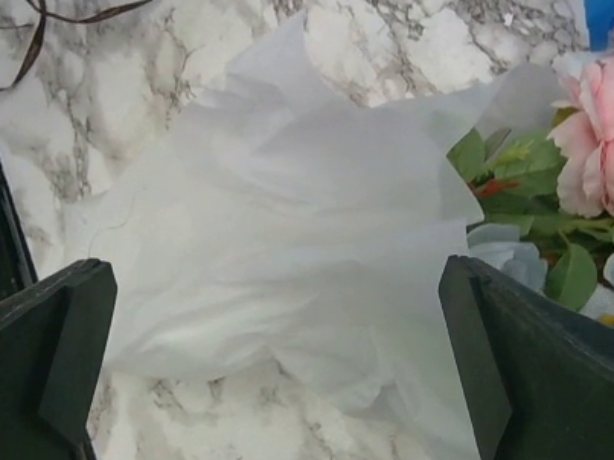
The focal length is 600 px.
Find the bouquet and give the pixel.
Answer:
(311, 220)

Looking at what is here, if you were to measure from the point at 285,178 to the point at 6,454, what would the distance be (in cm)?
22.3

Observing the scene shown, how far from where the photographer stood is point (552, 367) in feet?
0.300

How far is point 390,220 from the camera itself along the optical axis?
0.283 meters

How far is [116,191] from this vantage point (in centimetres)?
45.4

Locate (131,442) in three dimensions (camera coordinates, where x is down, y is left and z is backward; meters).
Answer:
(0.146, 0.120, -0.416)

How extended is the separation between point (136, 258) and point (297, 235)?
0.137m

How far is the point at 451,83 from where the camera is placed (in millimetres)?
368

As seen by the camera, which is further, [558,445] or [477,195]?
[477,195]

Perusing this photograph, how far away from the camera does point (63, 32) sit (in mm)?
554

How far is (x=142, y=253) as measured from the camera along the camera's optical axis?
40.2 centimetres

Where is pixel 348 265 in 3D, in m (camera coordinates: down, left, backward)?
(0.015, -0.018, -0.259)

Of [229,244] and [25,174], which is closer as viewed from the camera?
[229,244]

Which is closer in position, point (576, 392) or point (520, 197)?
point (576, 392)

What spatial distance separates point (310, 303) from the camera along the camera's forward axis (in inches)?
11.56

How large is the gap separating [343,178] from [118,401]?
9.98 inches

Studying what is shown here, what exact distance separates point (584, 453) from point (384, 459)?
0.274 m

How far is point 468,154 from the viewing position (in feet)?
0.991
